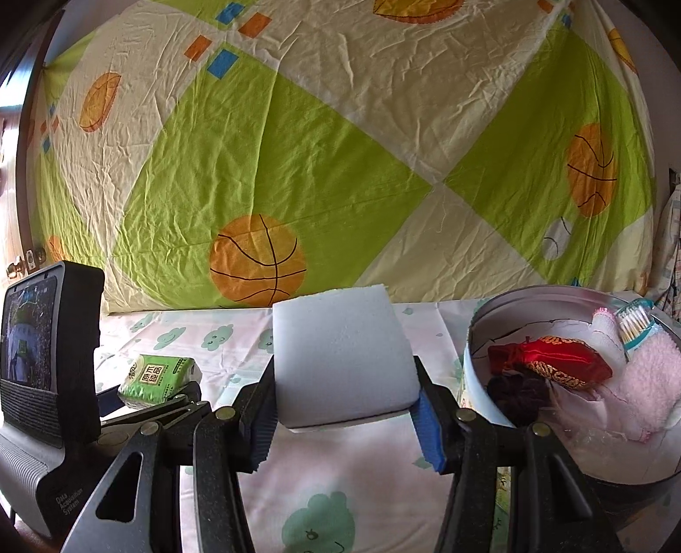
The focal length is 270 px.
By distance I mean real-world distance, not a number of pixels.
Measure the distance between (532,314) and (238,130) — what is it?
0.425 meters

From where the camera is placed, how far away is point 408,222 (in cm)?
34.0

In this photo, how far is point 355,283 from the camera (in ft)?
1.275

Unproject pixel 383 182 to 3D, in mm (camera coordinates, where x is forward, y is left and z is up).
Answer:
(310, -51, 114)

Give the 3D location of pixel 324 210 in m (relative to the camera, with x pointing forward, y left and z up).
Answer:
(0.327, 0.020, 0.082)

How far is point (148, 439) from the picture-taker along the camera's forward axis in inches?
1.97

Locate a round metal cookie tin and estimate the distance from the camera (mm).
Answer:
(472, 376), 146 mm

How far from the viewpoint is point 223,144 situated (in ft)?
0.967

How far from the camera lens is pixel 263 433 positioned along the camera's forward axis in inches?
2.81

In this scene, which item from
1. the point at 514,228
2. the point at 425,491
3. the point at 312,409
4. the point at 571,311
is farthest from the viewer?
the point at 514,228

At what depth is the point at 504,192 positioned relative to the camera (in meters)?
0.316

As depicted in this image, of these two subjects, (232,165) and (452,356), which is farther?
(232,165)

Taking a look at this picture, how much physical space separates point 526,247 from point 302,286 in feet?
1.137

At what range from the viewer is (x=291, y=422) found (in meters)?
0.082

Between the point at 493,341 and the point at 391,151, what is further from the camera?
the point at 391,151

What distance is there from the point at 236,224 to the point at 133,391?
0.246 meters

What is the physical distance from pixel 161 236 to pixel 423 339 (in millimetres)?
404

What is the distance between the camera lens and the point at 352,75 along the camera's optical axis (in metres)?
0.256
